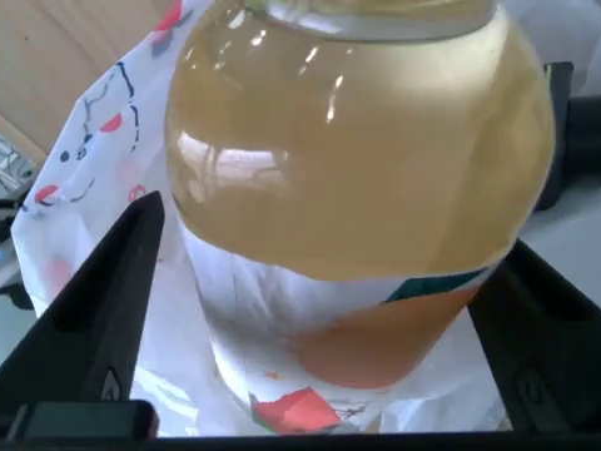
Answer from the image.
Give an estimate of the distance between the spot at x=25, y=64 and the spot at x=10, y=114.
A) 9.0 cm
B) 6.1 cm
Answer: B
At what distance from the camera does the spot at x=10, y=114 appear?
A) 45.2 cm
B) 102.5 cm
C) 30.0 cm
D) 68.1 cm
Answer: A
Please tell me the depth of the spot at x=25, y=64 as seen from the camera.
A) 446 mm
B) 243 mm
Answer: A
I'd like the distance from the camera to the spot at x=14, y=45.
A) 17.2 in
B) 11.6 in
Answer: A
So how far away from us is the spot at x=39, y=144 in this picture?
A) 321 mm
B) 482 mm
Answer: B
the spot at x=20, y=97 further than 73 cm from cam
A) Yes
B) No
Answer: B
